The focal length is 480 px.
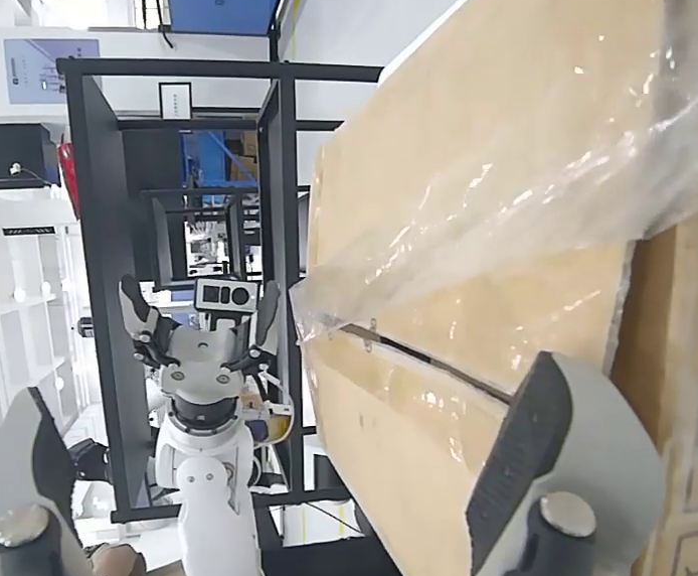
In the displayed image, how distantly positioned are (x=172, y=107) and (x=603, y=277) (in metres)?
2.910

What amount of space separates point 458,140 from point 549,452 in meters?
0.109

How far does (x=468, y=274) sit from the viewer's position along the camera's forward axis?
0.503 ft

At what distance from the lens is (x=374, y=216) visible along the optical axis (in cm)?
24.4

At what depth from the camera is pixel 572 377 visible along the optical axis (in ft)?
0.305

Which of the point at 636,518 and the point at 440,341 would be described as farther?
the point at 440,341

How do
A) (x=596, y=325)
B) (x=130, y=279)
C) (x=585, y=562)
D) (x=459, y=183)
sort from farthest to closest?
1. (x=130, y=279)
2. (x=459, y=183)
3. (x=596, y=325)
4. (x=585, y=562)

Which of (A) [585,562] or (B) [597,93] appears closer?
(A) [585,562]

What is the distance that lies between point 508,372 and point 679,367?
0.133 feet

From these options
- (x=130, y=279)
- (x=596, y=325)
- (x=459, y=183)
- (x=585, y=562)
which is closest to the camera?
(x=585, y=562)

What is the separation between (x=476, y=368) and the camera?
15.0 cm

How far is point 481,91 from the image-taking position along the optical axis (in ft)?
0.493

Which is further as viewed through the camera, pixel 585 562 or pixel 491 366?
pixel 491 366

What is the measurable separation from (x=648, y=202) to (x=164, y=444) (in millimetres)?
468

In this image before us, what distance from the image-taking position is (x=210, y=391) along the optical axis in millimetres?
405

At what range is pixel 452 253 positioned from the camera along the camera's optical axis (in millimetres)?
163

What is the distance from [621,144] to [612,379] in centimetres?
4.8

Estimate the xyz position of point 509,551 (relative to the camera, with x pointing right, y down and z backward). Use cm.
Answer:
(2.5, 4.2, -7.5)

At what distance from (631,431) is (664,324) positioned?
0.030 m

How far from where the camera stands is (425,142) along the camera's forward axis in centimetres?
18.7

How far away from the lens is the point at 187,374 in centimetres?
39.4

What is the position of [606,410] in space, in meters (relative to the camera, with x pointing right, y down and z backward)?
(0.045, 0.022, -0.087)

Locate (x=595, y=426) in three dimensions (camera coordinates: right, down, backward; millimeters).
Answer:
(42, 24, -84)
